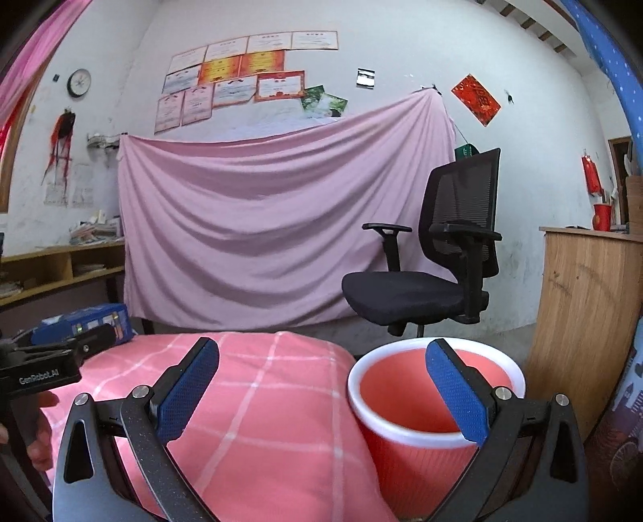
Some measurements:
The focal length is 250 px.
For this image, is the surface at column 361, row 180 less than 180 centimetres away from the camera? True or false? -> True.
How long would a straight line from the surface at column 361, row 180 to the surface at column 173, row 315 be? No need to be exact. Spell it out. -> One hundred fourteen centimetres.
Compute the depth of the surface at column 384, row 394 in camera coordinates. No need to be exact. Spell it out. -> Thirty-eight centimetres.
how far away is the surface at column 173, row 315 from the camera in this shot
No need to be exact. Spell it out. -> One hundred nine centimetres.
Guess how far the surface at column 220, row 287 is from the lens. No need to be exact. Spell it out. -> One hundred eleven centimetres.
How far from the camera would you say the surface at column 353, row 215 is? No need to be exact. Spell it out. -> One hundred thirteen centimetres.
